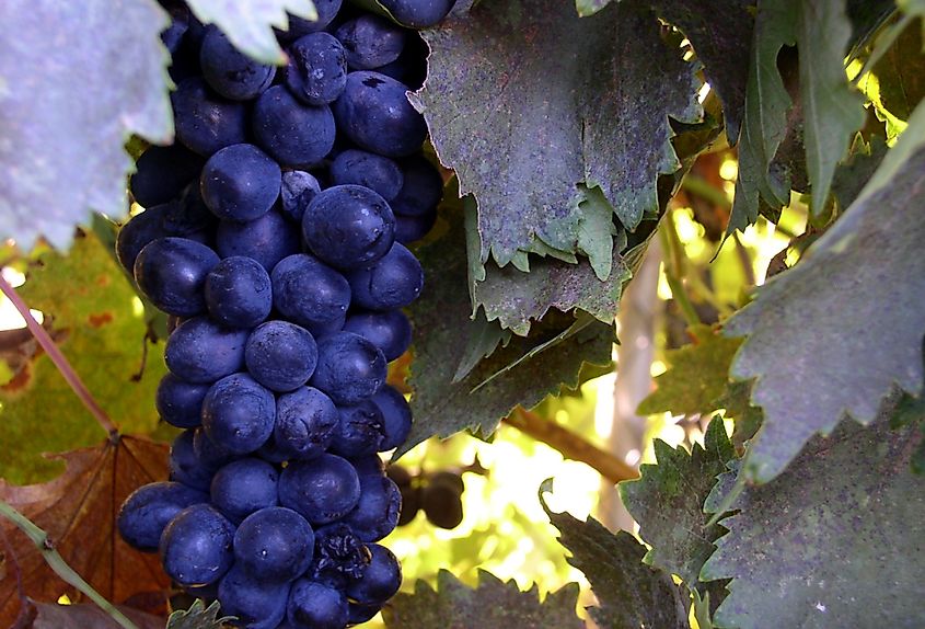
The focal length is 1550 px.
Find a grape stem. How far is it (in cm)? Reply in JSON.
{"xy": [571, 445], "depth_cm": 47.7}
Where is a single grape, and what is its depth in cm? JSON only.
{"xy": [379, 115], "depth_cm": 31.4}
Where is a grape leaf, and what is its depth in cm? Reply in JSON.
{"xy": [490, 373], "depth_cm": 35.3}
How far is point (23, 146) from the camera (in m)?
0.264
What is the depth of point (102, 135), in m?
0.270
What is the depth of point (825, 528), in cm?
32.0
